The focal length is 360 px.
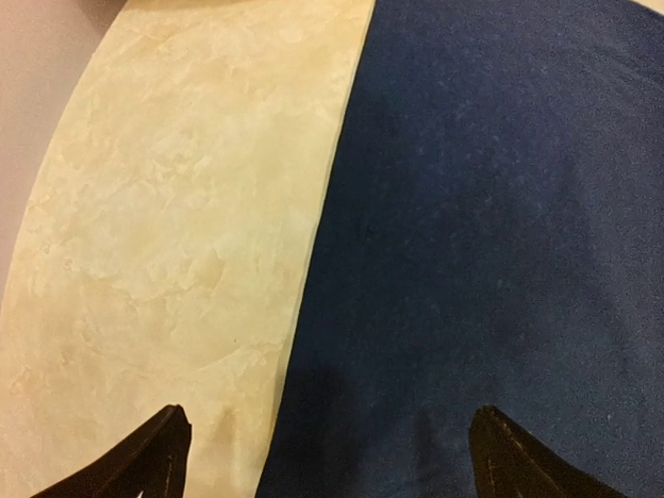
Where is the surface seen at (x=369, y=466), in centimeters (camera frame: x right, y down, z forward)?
(1.8, 10.2, 14.8)

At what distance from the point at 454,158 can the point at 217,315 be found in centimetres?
14.9

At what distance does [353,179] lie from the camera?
0.609 ft

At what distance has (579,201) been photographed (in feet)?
0.562

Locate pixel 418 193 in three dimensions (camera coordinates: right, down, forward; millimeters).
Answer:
(44, -29, 181)

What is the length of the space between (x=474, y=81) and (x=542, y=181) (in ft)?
0.245

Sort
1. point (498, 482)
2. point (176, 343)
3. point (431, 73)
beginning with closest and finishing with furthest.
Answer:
point (498, 482) → point (176, 343) → point (431, 73)

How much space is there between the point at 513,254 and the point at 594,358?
7.3cm

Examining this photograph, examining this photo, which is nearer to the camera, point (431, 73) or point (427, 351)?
point (427, 351)

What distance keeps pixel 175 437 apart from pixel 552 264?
18.2cm

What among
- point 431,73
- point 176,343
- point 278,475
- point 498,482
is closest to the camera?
point 498,482

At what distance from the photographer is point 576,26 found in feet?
0.673

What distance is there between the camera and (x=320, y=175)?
0.622ft

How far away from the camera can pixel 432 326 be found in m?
0.163

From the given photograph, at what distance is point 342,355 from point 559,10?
0.307 m

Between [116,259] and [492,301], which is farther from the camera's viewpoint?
[116,259]

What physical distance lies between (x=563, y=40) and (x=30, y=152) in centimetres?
43.1

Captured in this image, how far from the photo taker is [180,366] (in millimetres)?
170

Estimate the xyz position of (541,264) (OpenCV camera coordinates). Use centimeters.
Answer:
(10.7, 0.8, 16.5)

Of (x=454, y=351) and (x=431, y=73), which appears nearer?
(x=454, y=351)

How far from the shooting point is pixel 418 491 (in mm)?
143

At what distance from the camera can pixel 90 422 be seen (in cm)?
16.4

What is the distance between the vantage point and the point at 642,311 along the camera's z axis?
0.151m
